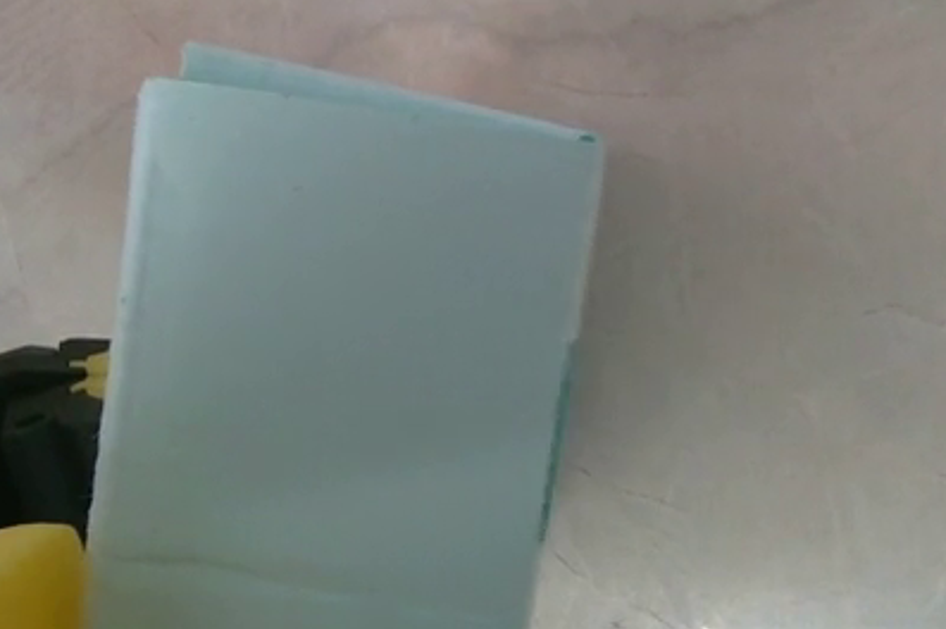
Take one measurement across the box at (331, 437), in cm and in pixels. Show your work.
Physical size ≈ 4.2 cm
Edges: (105, 412), (555, 463)
Size in pixels = √((555 − 105)² + (463 − 412)²) = 453 px
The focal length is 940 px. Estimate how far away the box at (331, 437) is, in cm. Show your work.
Depth = focal length × physical size ÷ size in pixels = 940 × 4.2 ÷ 453 = 8.7 cm
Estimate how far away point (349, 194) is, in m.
0.087
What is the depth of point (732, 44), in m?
0.207
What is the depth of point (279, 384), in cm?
8.7
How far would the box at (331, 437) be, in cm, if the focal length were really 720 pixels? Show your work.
Depth = focal length × physical size ÷ size in pixels = 720 × 4.2 ÷ 453 = 6.7 cm
